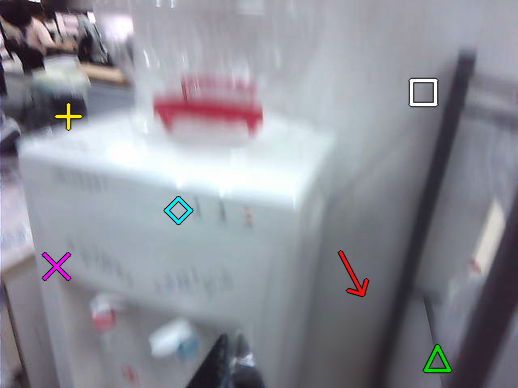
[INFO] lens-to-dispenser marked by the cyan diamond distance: 33.7 cm
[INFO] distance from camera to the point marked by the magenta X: 41.8 cm
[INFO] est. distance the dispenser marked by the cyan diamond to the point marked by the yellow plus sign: 55.5 cm
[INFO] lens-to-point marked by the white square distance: 52.0 cm
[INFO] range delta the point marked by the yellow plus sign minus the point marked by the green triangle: 28.8 cm
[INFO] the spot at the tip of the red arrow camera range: 65.8 cm
